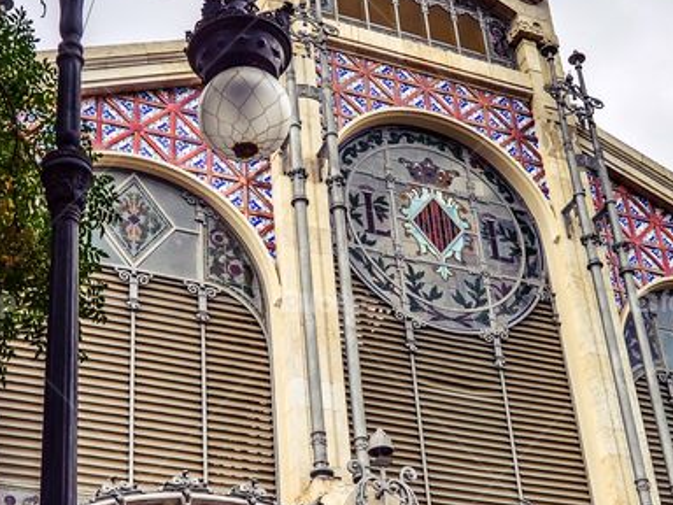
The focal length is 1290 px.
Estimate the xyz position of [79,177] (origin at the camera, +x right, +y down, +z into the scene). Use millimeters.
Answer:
(-1231, -356, 6167)

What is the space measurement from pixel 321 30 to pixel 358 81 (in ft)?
2.50

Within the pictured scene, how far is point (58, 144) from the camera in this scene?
6334 mm

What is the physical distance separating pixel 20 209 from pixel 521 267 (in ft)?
25.6

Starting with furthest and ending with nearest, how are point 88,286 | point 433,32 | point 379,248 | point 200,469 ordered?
point 433,32 → point 379,248 → point 200,469 → point 88,286

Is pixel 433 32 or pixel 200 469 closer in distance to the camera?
pixel 200 469

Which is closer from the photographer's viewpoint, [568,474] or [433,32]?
[568,474]

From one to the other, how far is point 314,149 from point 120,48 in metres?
2.45

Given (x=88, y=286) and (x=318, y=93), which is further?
(x=318, y=93)

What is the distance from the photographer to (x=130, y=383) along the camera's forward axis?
488 inches

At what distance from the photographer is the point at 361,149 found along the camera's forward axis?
616 inches

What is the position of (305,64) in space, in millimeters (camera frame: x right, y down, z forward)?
(-372, -2237, 15548)

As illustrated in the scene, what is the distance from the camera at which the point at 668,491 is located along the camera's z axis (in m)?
14.3

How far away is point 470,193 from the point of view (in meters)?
16.1

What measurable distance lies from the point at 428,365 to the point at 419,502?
1733 millimetres

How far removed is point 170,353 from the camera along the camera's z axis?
42.1ft

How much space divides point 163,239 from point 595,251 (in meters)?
5.33

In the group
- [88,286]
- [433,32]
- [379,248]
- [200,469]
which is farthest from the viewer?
[433,32]

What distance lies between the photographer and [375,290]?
14.3 meters

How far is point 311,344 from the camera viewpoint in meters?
13.1

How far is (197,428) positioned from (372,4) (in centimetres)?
708

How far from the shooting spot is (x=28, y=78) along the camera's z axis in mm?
9402

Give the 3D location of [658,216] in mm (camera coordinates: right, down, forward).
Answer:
(4253, -464, 17323)
